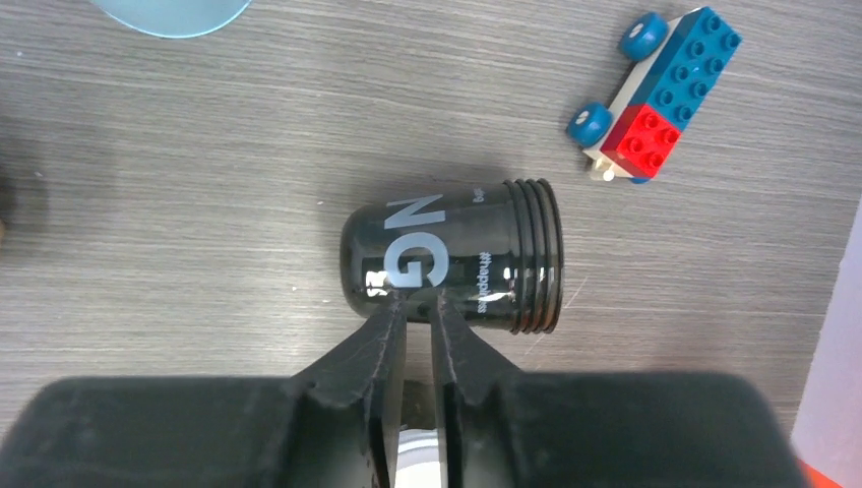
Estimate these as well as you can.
Is the fingertip distance to the lidless black cup shorter than 4.1 in?
(A) Yes (B) No
A
